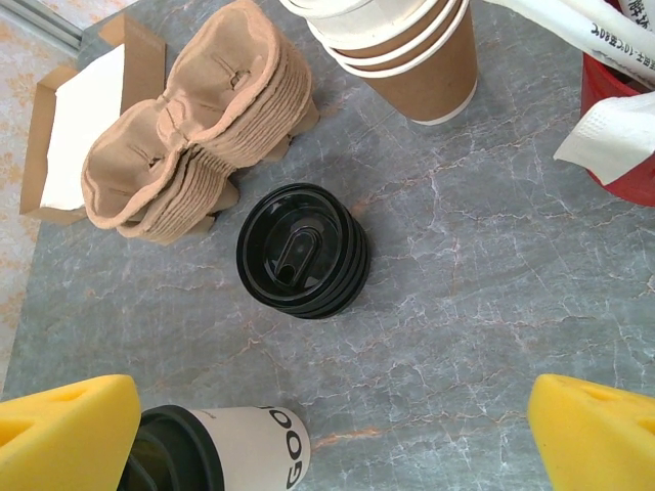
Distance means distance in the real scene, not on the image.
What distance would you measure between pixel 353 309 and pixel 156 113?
0.236 metres

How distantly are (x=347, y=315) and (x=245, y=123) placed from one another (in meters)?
0.163

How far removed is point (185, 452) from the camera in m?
0.191

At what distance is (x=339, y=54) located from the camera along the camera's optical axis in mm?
227

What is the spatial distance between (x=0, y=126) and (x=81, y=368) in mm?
431

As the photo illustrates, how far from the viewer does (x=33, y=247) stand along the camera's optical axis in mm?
664

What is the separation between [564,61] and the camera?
0.873 feet

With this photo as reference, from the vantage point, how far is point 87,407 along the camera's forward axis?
75 mm

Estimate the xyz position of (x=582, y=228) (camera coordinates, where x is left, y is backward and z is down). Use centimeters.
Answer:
(-15.3, -24.1, -0.8)

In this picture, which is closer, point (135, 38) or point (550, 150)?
point (550, 150)

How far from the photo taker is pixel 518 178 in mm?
266

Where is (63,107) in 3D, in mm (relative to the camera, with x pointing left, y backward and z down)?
(378, -559, -190)

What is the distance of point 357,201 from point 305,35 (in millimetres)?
191

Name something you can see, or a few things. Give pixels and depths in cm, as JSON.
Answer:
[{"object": "takeout coffee", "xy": [247, 445], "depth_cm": 22.8}, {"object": "red stirrer cup", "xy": [639, 181], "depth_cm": 19.6}]

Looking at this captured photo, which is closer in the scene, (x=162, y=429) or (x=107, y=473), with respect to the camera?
(x=107, y=473)

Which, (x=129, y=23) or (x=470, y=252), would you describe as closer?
(x=470, y=252)

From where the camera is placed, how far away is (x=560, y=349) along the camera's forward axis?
0.769ft

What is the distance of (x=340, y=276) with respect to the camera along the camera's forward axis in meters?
0.261
